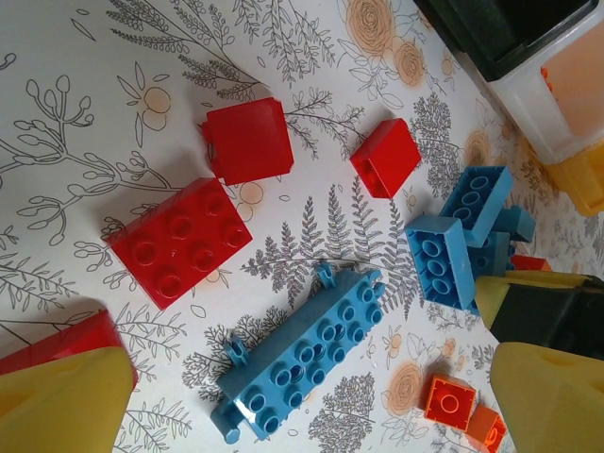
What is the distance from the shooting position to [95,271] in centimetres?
14.3

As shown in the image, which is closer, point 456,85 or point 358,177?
point 358,177

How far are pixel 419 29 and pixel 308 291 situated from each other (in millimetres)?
187

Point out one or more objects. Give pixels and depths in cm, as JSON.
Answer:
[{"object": "square brick", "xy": [184, 240], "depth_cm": 14.2}]

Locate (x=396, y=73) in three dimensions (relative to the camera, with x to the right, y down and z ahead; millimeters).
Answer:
(59, -98, 234)

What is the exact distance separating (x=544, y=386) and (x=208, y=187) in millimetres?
124

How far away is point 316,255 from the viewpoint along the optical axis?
0.686ft

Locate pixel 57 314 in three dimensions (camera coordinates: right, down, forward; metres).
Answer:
(-0.093, 0.033, 0.136)

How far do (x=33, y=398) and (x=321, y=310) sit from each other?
0.142 metres

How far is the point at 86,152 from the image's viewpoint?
5.39 inches

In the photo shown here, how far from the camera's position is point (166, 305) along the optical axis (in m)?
0.141

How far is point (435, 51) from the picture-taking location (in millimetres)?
256

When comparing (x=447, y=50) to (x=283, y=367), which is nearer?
(x=283, y=367)

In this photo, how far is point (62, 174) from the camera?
0.133 m

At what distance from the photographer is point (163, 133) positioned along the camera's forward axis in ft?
0.502

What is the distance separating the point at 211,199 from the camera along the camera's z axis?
0.483ft

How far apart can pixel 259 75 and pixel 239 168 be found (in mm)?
52

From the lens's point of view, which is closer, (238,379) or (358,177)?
(238,379)
